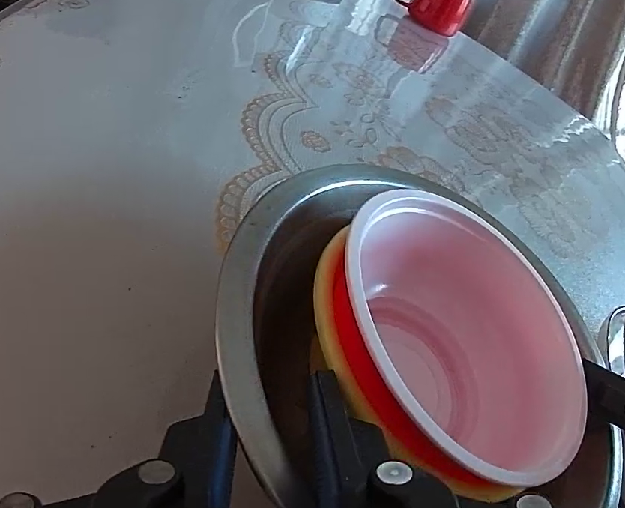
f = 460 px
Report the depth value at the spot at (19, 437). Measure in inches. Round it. That's 4 in.
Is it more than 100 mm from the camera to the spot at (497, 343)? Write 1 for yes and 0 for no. 1
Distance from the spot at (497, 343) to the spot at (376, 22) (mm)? Close to 507 mm.
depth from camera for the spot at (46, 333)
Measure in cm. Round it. About 14 cm.
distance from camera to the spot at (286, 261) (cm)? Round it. I'd estimate 15 cm.
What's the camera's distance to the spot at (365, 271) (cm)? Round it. Its depth is about 17 cm.
